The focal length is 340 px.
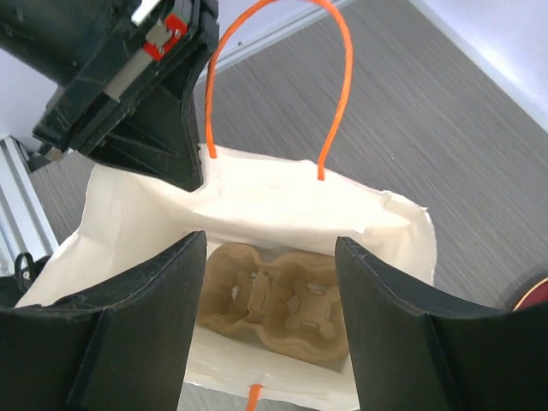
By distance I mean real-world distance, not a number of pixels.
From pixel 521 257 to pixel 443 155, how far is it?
0.18 meters

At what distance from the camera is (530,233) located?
46.3 cm

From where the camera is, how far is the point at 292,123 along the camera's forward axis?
1.717ft

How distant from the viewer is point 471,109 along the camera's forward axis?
1.730ft

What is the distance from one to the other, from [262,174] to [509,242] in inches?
16.26

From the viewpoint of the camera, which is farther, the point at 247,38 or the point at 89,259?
the point at 247,38

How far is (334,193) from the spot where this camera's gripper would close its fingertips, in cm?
8.4

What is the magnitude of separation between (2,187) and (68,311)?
569 mm

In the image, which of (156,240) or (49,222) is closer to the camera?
(156,240)

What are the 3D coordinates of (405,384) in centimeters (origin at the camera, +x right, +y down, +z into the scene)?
(2.9, 3.9, 7.3)

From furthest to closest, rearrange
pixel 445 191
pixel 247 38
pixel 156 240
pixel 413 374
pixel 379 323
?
1. pixel 247 38
2. pixel 445 191
3. pixel 156 240
4. pixel 379 323
5. pixel 413 374

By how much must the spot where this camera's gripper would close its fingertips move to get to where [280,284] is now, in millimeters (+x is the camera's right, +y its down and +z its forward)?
(8, 67, 210)

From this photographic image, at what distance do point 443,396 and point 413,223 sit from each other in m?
0.15

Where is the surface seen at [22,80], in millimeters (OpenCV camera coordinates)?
(-355, -176, 466)

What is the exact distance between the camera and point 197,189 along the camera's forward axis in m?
0.24

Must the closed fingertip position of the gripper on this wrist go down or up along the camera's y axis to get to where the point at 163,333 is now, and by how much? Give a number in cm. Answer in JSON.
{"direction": "down", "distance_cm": 1.9}

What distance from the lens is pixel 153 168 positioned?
215 millimetres

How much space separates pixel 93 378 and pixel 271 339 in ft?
0.95

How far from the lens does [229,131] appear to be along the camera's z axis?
52.2 cm

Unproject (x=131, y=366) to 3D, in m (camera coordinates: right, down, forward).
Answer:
(-0.032, 0.036, 0.075)

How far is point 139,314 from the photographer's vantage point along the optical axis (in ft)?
0.26

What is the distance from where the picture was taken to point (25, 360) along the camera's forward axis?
48 mm

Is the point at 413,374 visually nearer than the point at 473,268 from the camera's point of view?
Yes

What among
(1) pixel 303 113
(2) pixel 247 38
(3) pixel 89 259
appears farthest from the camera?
(2) pixel 247 38

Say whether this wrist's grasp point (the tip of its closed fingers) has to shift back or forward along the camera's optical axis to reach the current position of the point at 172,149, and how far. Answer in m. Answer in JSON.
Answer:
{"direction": "forward", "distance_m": 0.055}

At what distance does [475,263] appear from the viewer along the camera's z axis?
45.1 centimetres

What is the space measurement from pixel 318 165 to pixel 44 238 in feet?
1.45
